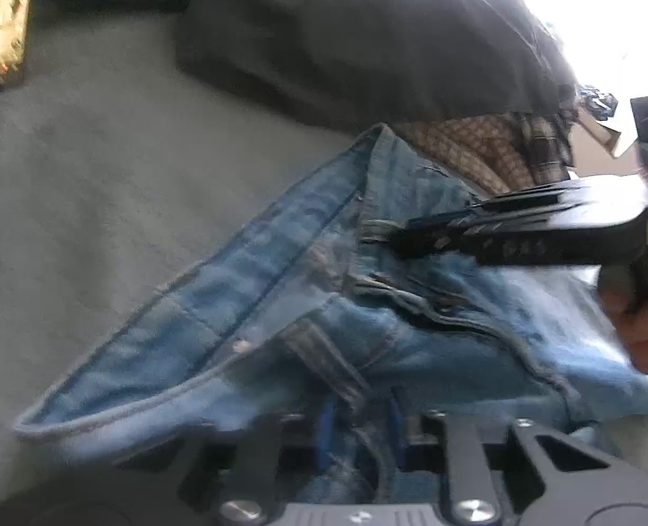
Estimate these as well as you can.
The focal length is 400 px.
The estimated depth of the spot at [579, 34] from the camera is 1.677 m.
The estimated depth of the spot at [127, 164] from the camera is 0.206 m.
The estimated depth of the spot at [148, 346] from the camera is 0.152 m.
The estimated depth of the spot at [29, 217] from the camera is 0.156 m.
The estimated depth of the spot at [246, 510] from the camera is 0.059 m.
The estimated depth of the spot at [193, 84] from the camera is 0.290 m.
